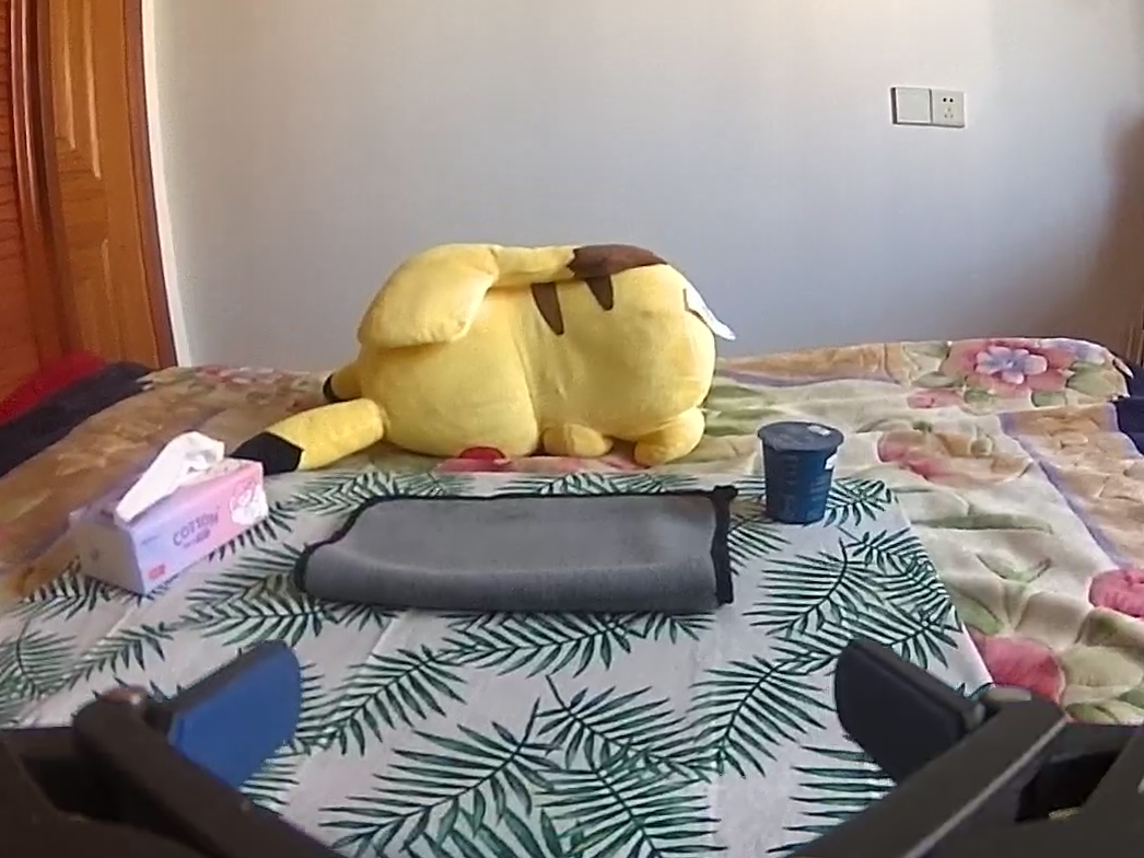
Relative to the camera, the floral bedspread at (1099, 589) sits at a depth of 505 millimetres.
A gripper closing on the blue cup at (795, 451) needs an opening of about 54 millimetres.
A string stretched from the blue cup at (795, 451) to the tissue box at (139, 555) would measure 490 millimetres.
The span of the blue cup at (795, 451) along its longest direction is 80 millimetres.
